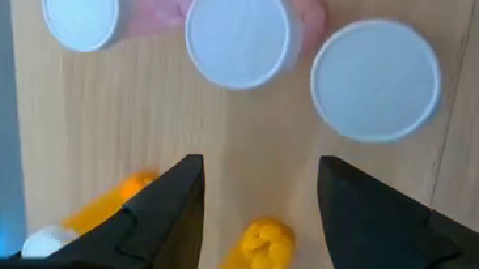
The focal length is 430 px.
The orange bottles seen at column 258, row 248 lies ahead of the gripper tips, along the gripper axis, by 4cm.
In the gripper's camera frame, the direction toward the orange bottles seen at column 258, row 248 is down.
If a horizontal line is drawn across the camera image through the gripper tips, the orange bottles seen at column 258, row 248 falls below it.
